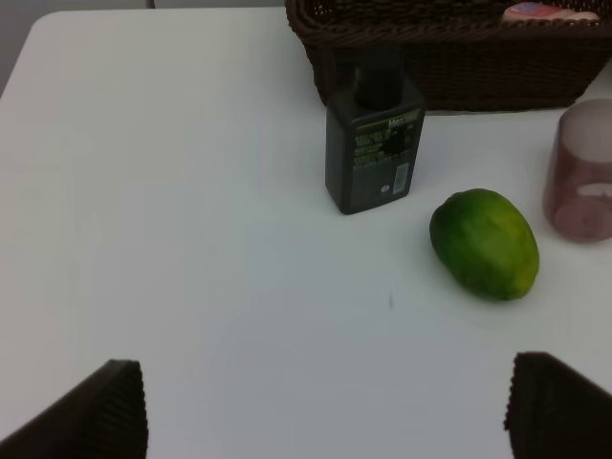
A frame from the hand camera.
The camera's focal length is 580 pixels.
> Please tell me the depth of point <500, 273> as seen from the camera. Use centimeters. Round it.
Approximately 33 centimeters.
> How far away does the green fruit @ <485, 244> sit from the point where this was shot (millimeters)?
The green fruit @ <485, 244> sits about 328 millimeters away.
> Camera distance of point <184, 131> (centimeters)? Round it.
Estimated at 46 centimeters.
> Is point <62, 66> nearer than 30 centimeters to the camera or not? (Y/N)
N
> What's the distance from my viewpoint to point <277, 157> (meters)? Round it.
It's about 0.44 meters away.
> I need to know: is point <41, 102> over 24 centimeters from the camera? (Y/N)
Y
